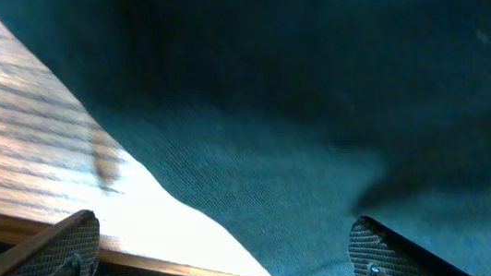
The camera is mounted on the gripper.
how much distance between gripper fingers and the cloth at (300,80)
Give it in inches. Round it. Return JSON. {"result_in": 2}
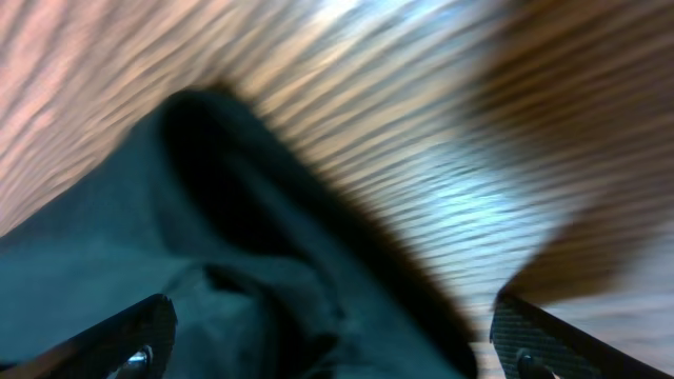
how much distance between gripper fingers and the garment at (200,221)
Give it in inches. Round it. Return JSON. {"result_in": 2}
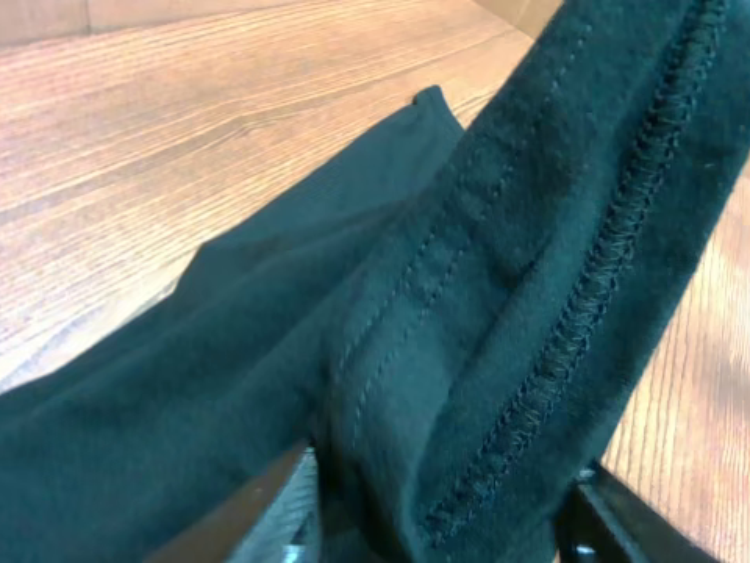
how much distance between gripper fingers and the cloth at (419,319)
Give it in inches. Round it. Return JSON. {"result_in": 1}
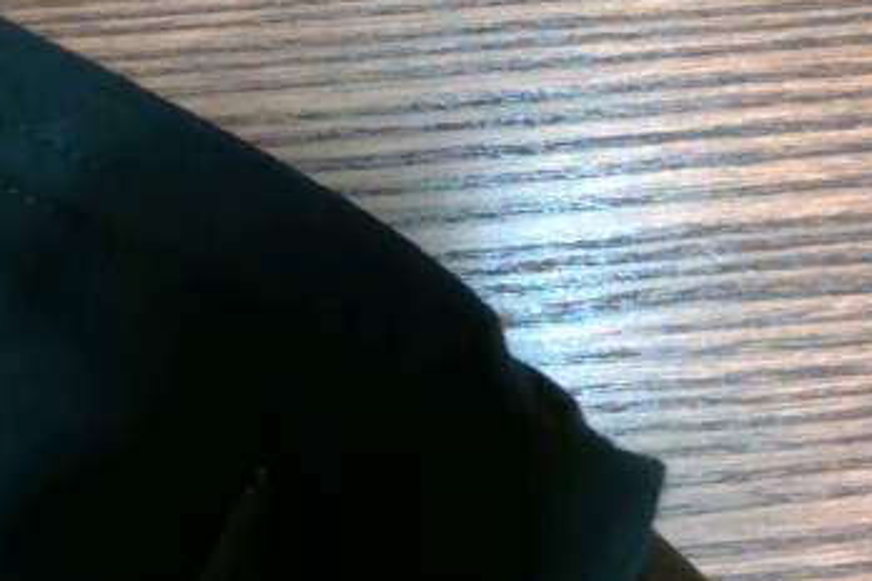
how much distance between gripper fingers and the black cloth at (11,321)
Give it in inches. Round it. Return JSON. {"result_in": 2}
